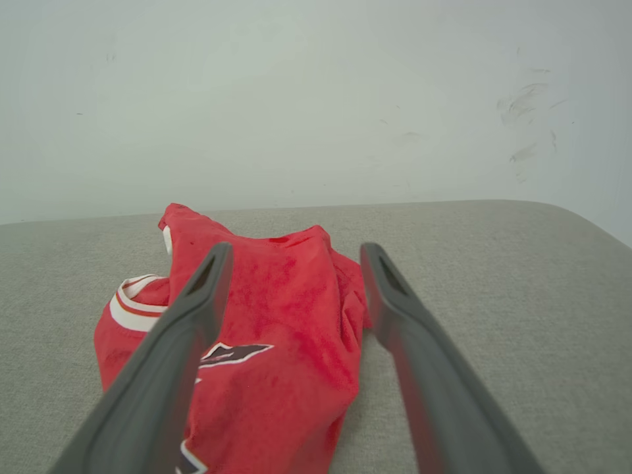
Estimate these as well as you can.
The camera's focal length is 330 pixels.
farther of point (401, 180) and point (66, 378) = point (401, 180)
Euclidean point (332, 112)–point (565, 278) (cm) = 43.4
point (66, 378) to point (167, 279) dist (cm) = 10.7
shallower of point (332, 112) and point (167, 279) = point (167, 279)
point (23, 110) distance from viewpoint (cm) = 59.7
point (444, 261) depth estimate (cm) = 34.1
